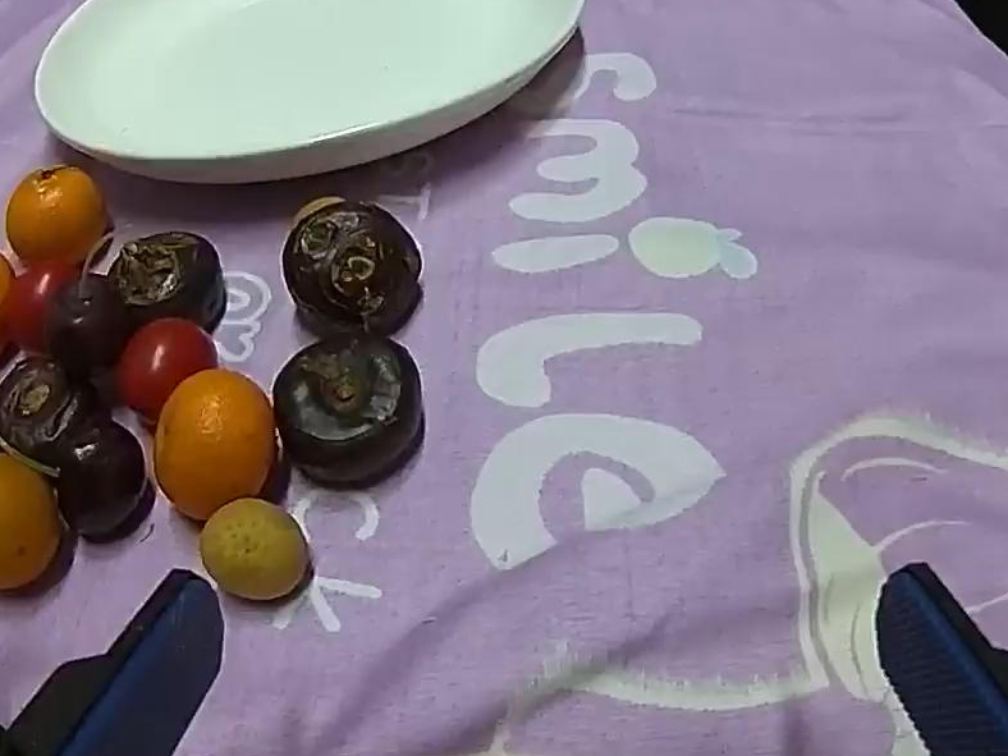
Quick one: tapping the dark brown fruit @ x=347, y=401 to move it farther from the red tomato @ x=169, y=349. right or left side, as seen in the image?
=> Left.
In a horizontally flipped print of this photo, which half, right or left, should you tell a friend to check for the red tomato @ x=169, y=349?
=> Right.
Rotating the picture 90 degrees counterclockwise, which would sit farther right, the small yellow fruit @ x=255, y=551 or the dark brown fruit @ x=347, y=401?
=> The small yellow fruit.
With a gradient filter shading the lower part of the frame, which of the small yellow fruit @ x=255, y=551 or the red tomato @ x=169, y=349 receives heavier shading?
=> The small yellow fruit.
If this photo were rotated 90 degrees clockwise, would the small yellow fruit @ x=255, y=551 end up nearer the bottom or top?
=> Top.
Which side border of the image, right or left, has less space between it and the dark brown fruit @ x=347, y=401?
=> Left.
